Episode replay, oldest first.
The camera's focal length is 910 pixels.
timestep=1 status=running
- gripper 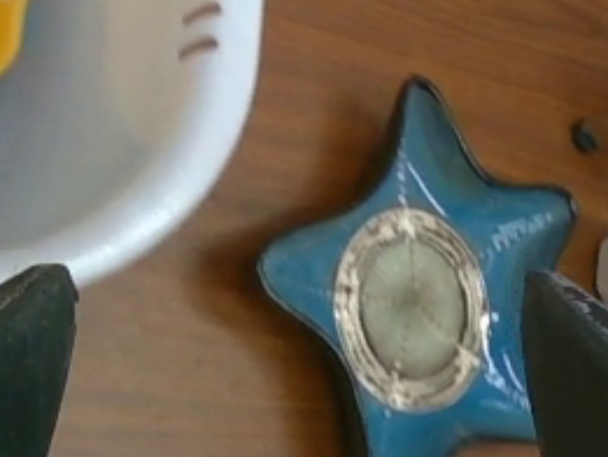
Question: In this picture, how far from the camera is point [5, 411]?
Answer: approx. 12.2 centimetres

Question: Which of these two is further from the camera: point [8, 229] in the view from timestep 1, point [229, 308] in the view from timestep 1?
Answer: point [229, 308] in the view from timestep 1

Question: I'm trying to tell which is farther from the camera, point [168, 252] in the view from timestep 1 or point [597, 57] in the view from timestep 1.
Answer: point [597, 57] in the view from timestep 1

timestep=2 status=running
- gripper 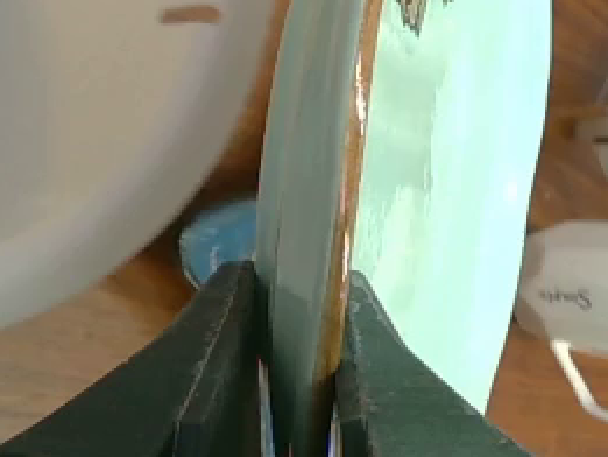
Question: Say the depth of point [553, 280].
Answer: approx. 52.4 centimetres

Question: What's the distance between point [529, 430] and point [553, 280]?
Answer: approx. 12.0 centimetres

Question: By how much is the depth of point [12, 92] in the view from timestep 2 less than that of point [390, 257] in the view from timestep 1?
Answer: 22.9 centimetres

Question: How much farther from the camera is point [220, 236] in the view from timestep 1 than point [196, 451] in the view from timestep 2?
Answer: 35.5 centimetres

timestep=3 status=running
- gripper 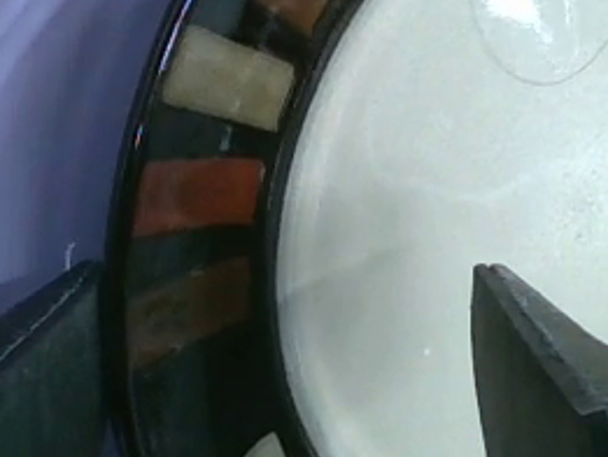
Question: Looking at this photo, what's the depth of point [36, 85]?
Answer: approx. 14.1 centimetres

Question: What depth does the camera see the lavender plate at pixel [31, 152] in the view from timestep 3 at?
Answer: approx. 14.5 centimetres

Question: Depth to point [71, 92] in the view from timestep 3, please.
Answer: approx. 14.7 centimetres

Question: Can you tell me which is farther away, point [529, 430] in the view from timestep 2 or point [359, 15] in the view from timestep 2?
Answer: point [529, 430] in the view from timestep 2

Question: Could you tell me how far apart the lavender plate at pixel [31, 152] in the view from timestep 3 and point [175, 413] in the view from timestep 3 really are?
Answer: approx. 4.7 centimetres

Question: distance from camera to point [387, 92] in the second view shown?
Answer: approx. 18.9 centimetres

